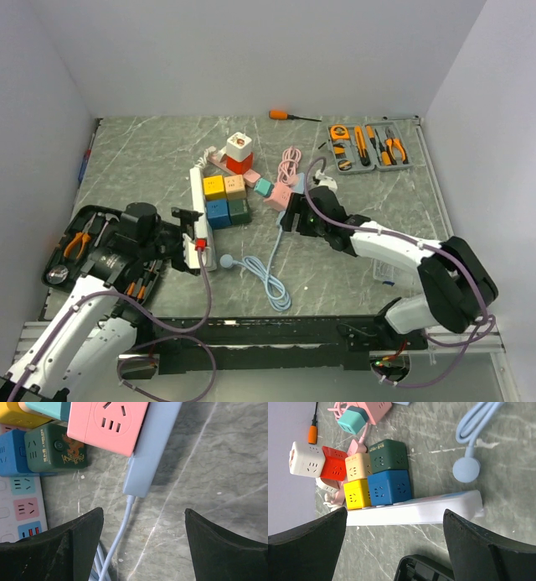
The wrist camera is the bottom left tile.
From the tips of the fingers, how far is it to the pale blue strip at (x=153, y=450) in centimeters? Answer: 6
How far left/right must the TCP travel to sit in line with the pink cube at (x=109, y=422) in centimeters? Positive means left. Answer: +3
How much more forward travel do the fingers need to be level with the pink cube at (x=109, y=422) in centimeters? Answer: 5
